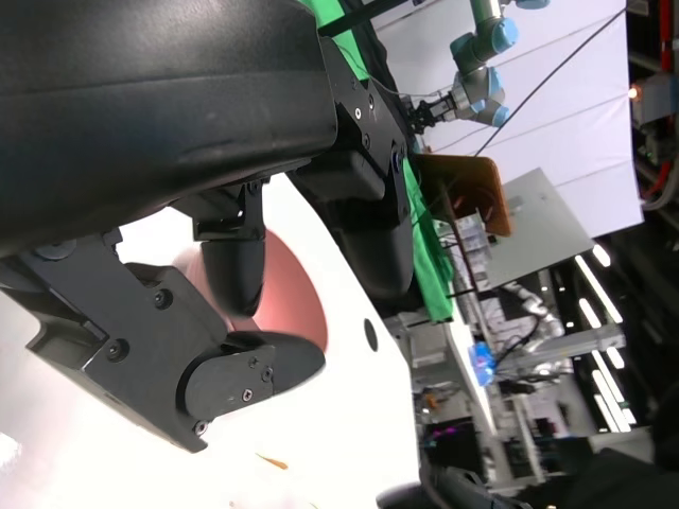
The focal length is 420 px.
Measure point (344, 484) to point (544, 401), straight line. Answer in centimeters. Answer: Close to 427cm.
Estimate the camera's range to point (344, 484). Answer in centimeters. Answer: It's about 46cm away.
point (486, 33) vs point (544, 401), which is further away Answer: The farther one is point (544, 401).
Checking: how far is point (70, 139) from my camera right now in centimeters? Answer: About 5cm from the camera.
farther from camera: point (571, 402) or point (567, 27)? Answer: Probably point (571, 402).
